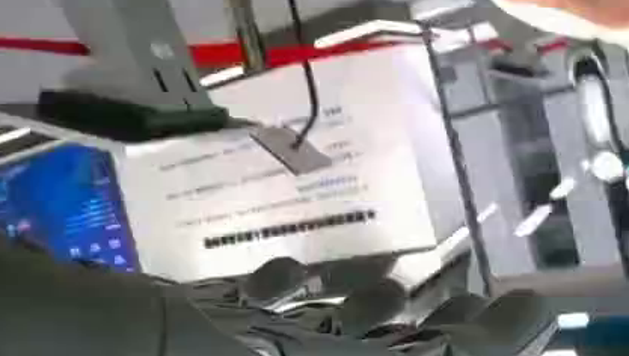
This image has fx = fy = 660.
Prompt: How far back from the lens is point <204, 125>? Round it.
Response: approximately 1.3 m

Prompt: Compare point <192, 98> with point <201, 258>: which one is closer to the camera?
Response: point <192, 98>

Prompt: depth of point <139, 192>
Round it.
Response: approximately 5.8 m

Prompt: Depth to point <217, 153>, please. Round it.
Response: approximately 5.6 m

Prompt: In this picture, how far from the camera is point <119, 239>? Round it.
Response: approximately 5.8 m

